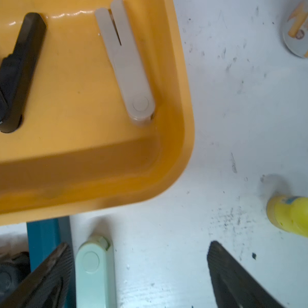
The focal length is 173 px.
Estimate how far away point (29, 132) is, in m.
0.21
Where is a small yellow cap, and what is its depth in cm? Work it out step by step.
Pixel: (297, 215)
Edge pixels: (293, 233), (302, 197)
Apparent span = sqrt((302 - 293)^2 + (233 - 197)^2) = 37 px
Real span ≈ 3.2 cm
Distance from the camera = focal length * real span / apparent span = 173 * 3.2 / 37 = 15.0 cm
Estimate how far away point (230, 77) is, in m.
0.21
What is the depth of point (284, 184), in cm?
18.9
